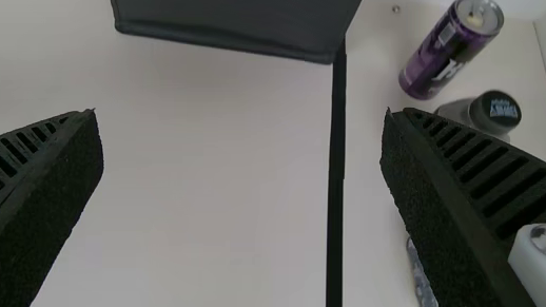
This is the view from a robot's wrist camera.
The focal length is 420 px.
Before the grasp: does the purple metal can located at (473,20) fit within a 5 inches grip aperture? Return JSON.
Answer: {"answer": true}
